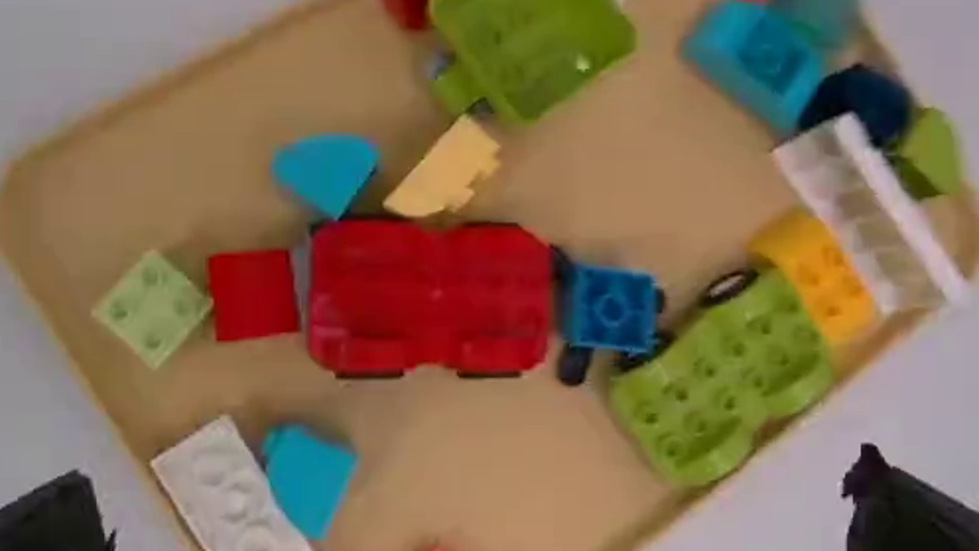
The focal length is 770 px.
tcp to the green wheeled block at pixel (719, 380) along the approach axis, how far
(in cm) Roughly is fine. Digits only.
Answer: 19
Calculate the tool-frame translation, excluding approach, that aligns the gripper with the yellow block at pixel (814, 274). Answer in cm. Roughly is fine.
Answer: right: 15; down: 9
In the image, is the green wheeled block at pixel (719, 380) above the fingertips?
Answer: yes
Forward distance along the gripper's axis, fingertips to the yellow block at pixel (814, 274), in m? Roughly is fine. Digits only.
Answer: 0.23
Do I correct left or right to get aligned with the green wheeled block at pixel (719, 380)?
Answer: right
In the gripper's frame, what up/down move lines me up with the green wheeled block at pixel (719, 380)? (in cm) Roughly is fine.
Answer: down: 12
